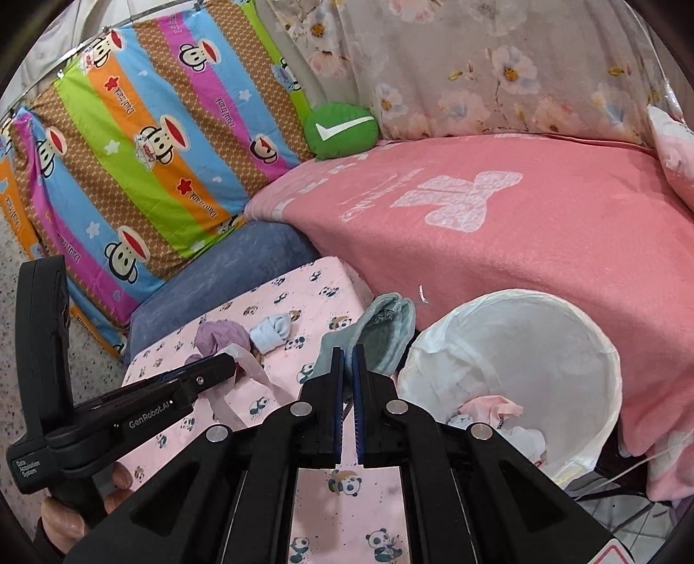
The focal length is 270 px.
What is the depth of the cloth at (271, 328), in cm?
40.1
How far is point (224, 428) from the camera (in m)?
0.067
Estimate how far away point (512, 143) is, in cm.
60.9
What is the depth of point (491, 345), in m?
0.345
